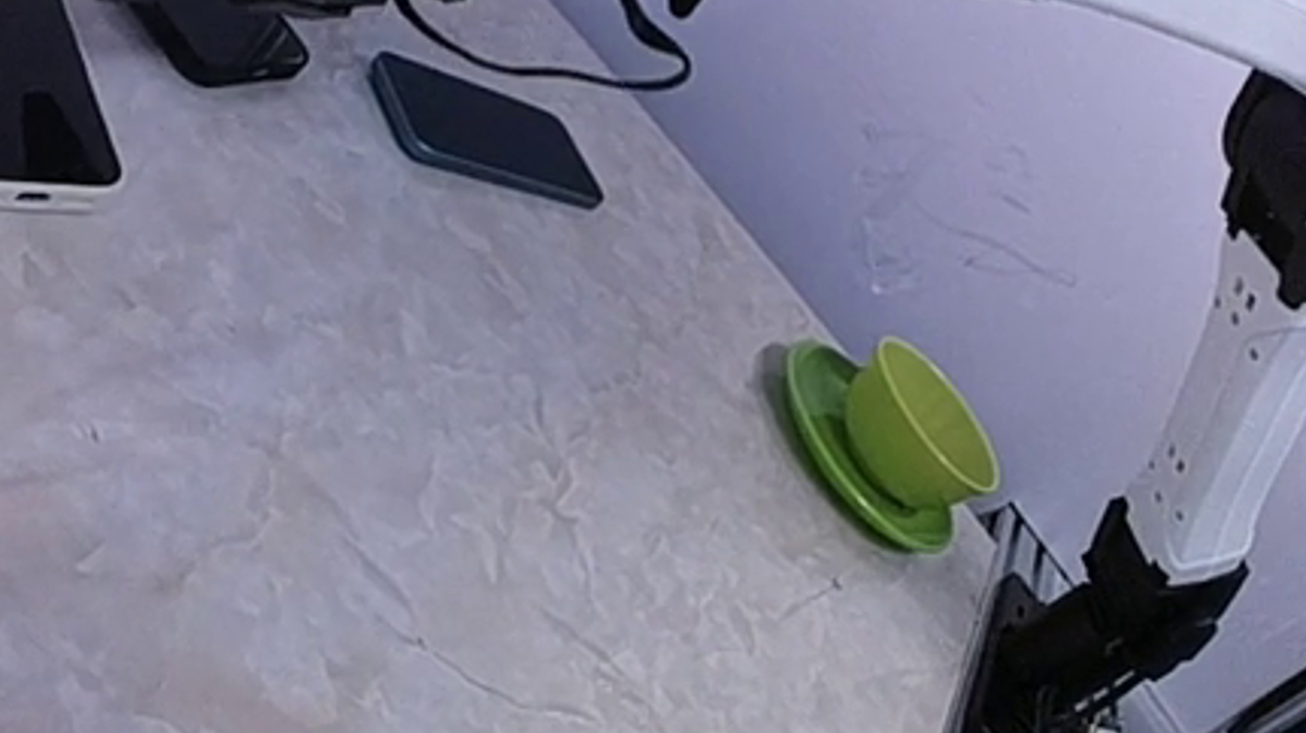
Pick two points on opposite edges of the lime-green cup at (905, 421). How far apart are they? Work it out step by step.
Real size ≈ 9.5 cm
Endpoints: (866, 363), (959, 502)
Apparent size = √((959 − 866)² + (502 − 363)²) = 167 px
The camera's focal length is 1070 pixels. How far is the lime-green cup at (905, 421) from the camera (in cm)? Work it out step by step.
Distance from the camera = focal length × real size / apparent size = 1070 × 9.5 / 167 = 60.9 cm
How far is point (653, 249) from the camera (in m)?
0.619
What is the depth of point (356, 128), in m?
0.475
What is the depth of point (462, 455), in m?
0.382
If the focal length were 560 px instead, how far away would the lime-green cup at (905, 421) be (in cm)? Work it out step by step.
Distance from the camera = focal length × real size / apparent size = 560 × 9.5 / 167 = 31.9 cm
